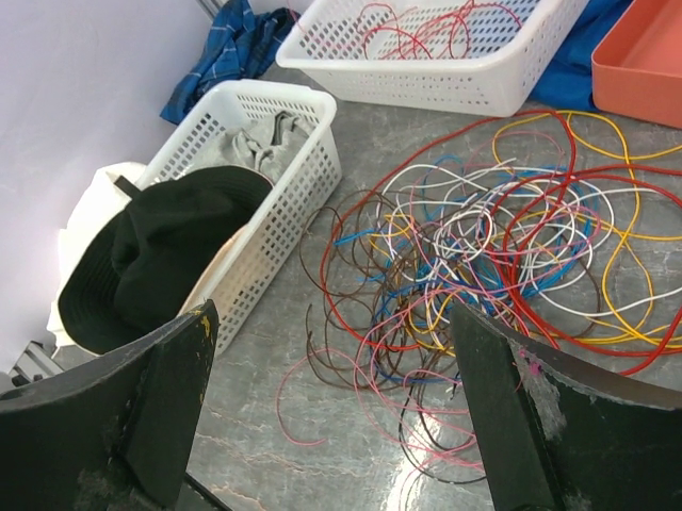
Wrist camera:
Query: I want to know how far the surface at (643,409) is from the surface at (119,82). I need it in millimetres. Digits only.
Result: 886
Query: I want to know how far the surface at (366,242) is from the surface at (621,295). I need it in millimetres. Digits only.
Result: 243
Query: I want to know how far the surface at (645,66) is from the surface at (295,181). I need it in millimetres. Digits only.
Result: 355
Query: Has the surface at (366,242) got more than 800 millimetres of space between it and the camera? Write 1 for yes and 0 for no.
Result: 0
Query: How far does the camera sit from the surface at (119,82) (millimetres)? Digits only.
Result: 749
